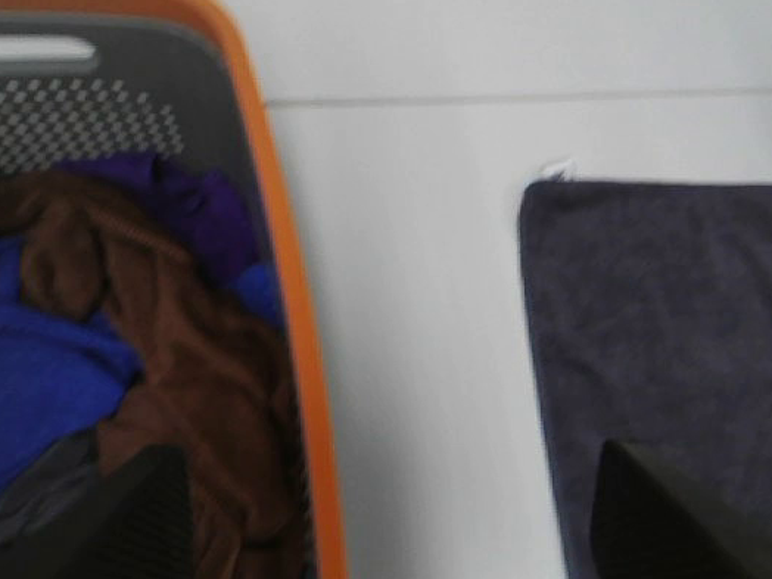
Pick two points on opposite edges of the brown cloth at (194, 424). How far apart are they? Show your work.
Physical size ~ 26.6 cm
Edges: (13, 178), (301, 569)
Size in the image = sqrt((301 - 13)**2 + (569 - 178)**2) = 486 px
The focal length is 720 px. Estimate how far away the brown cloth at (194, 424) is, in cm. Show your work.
Depth = focal length * physical size / size in the image = 720 * 26.6 / 486 = 39.4 cm
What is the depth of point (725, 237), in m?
0.527
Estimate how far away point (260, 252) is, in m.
0.429
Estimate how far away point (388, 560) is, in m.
0.438
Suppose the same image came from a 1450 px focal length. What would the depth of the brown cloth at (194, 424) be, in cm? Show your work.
Depth = focal length * physical size / size in the image = 1450 * 26.6 / 486 = 79.4 cm
